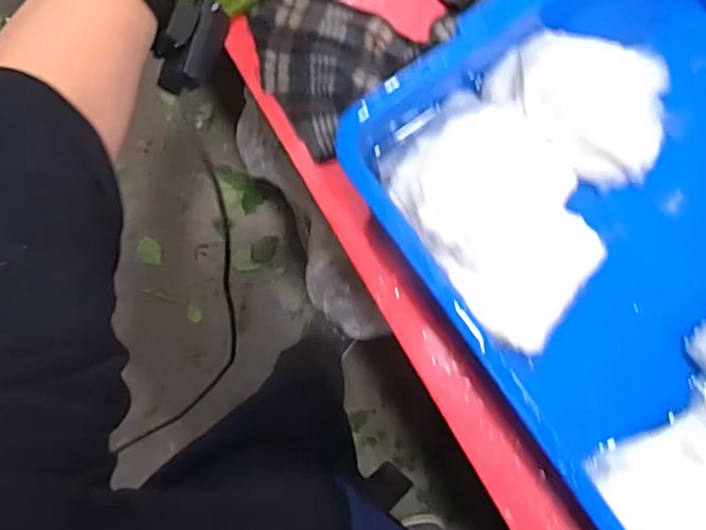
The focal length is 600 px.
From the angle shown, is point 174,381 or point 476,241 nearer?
point 476,241

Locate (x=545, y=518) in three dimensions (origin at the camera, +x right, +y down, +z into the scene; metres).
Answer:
(0.187, 0.245, 0.585)

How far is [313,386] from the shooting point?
0.899 m

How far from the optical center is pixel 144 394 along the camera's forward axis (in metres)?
1.412

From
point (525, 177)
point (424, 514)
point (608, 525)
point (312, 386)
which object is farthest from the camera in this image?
point (424, 514)

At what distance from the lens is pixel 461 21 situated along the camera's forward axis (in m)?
0.477

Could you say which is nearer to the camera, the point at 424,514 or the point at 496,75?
the point at 496,75

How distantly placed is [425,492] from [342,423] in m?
0.577

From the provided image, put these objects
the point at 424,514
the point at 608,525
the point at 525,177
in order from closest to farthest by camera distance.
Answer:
the point at 608,525, the point at 525,177, the point at 424,514

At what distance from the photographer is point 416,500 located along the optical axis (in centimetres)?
140.2

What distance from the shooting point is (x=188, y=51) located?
396 mm

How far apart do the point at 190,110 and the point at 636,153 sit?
3.621 feet

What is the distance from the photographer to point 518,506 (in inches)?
23.17

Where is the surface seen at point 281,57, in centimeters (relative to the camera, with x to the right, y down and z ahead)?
(-7.1, -20.9, 60.0)

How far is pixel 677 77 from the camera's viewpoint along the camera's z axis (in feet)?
1.899

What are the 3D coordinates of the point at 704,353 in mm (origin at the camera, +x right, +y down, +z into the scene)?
(318, 80, 532)

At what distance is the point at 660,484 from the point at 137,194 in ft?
4.067

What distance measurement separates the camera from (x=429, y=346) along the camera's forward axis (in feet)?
1.963

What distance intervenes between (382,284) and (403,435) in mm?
886

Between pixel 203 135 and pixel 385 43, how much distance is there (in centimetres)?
90.7

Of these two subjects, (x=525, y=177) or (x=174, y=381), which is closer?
(x=525, y=177)

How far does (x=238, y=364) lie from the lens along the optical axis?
139.6cm

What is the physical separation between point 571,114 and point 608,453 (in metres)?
0.311
